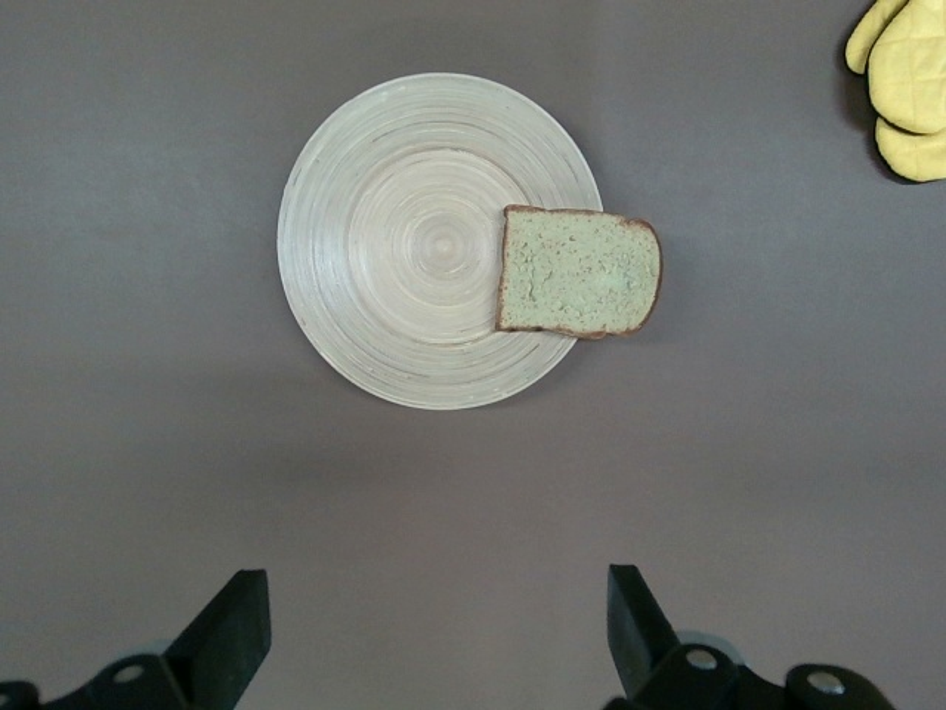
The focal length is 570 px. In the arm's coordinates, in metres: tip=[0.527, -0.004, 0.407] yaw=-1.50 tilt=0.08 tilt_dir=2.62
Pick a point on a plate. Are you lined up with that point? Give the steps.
Plate: at (399, 296)
Going straight down, the gripper lands at: (485, 362)
Offset right in the image ≈ -0.082 m
Offset up in the image ≈ 0.066 m
Image right, in the arm's axes = (cos(yaw), sin(yaw)) = (cos(-1.50), sin(-1.50)) = (0.071, -0.997)
Image up, in the arm's axes = (-sin(yaw), cos(yaw)) = (0.997, 0.071)
Move = offset right × image right + offset up × image up = -0.082 × (0.071, -0.997) + 0.066 × (0.997, 0.071) = (0.060, 0.086) m
New position = tip + move = (0.527, -0.004) + (0.060, 0.086) = (0.587, 0.082) m
Distance to move = √(0.060² + 0.086²) = 0.105 m
Lined up (within 0.02 m)? 0.105 ≥ 0.02, so no
